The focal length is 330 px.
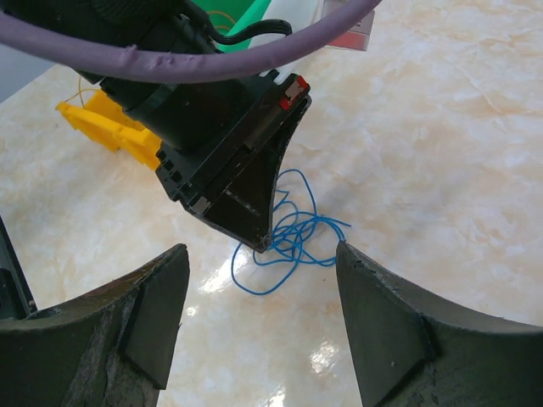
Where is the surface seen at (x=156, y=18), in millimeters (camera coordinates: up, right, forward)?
(82, -50, 144)

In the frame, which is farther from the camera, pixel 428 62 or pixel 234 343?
pixel 428 62

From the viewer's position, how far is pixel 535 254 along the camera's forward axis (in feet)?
0.805

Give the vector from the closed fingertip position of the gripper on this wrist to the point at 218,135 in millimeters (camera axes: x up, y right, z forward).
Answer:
(58, -24, 27)

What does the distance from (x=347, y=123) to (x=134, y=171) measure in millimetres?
245

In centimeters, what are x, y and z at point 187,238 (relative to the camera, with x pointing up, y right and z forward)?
(-3.2, -8.2, 32.4)

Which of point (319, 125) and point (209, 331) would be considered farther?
point (319, 125)

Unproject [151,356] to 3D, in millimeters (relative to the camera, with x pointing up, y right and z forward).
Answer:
(-45, -36, 99)

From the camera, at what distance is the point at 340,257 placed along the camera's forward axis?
0.142 meters

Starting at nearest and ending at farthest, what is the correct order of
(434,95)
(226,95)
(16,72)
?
(226,95) → (434,95) → (16,72)

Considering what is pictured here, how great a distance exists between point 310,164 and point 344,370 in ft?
0.606

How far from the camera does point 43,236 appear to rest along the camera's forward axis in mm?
371

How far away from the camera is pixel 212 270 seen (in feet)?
0.992

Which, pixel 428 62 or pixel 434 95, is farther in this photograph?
pixel 428 62

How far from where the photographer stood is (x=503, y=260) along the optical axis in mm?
249

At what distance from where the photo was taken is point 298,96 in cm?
18.3

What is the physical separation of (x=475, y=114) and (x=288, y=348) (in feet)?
0.902

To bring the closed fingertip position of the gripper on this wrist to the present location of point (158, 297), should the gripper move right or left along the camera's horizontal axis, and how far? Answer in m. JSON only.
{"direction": "left", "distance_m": 0.032}

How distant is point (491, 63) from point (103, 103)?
43.8cm

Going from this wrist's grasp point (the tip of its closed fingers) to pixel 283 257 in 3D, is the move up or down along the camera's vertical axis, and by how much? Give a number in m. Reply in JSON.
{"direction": "down", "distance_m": 0.025}

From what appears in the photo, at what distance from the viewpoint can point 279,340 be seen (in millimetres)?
260

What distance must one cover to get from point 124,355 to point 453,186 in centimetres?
28.6

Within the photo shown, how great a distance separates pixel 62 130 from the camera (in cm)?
45.5

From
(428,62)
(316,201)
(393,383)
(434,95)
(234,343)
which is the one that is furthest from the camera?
(428,62)

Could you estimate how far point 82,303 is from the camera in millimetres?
82

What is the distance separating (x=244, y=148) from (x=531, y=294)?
0.745 ft

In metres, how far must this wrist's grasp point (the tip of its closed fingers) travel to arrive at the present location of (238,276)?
0.153
